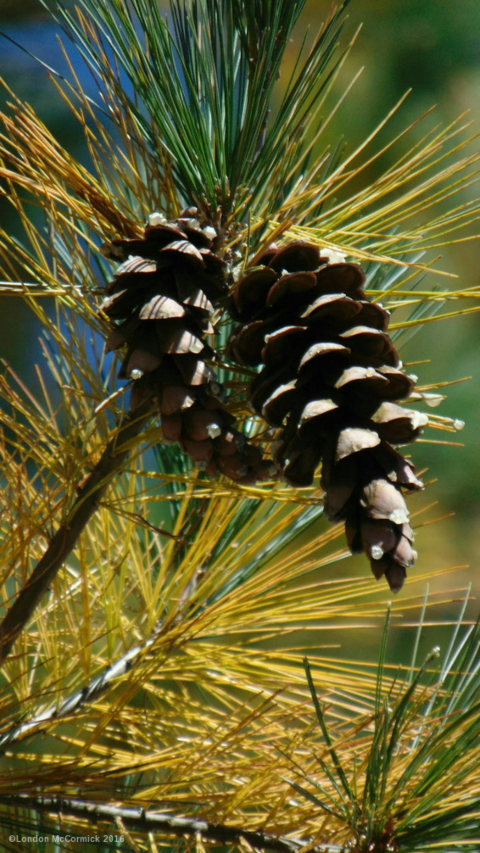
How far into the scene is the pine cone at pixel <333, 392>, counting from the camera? Roughly 44.4 cm from the viewpoint.
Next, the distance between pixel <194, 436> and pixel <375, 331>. Estimated: 7.5 cm.
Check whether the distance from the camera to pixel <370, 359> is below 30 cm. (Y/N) N
